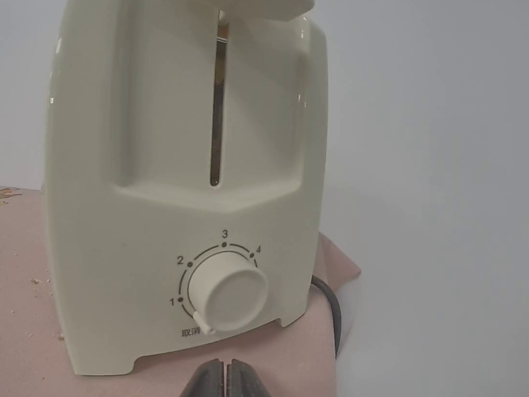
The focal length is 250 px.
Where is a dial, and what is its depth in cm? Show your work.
Position in the image: (226, 298)
Endpoints: (188, 298), (267, 282)
Apparent span = sqrt((267 - 188)**2 + (298 - 282)**2) = 81 px
True span ~ 3.2 cm
Depth = focal length * true span / apparent span = 250 * 3.2 / 81 = 9.9 cm
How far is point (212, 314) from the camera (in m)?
0.090
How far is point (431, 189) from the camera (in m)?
0.264
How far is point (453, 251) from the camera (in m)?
0.272
